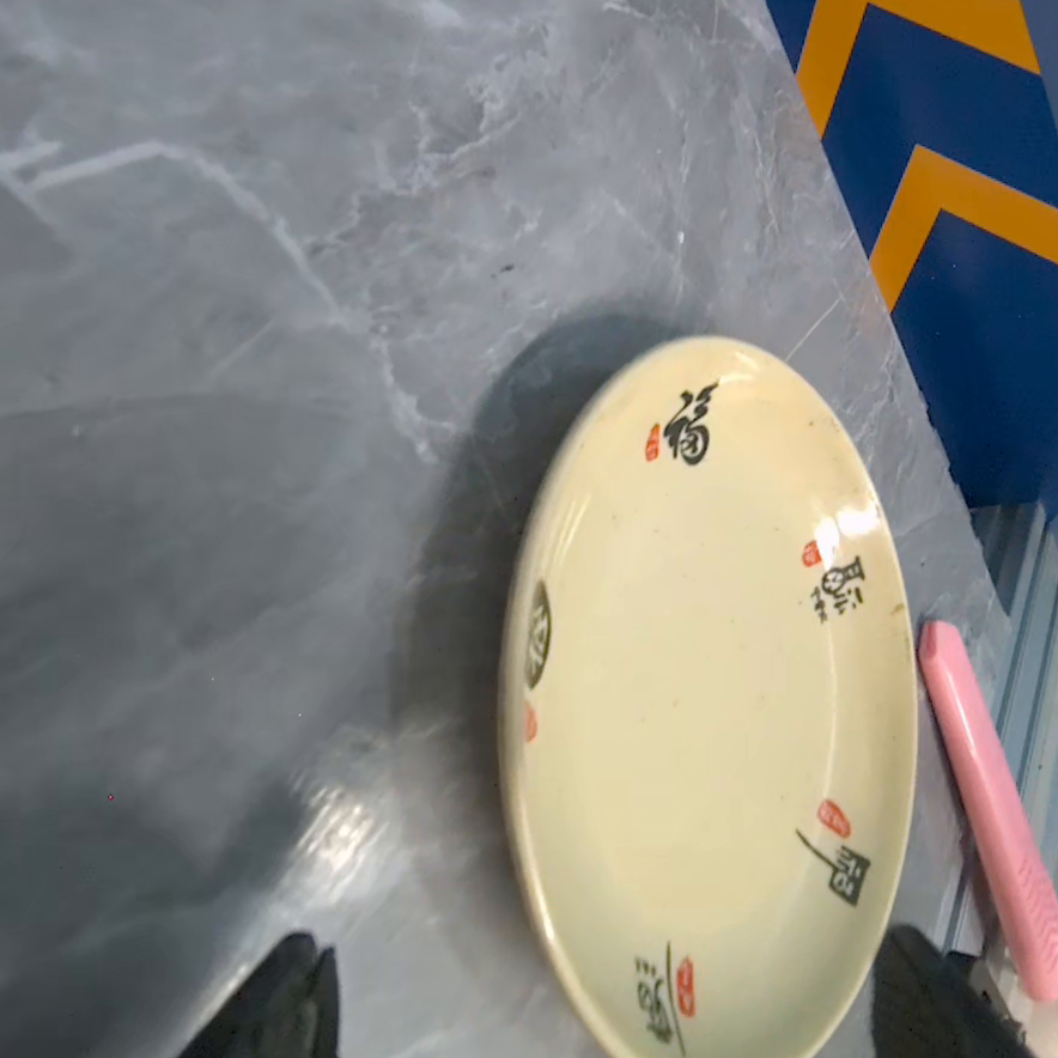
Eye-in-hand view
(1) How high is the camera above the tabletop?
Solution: 12.3 centimeters
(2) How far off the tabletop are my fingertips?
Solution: 5.1 centimeters
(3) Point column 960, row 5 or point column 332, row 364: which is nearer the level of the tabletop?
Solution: Point column 332, row 364
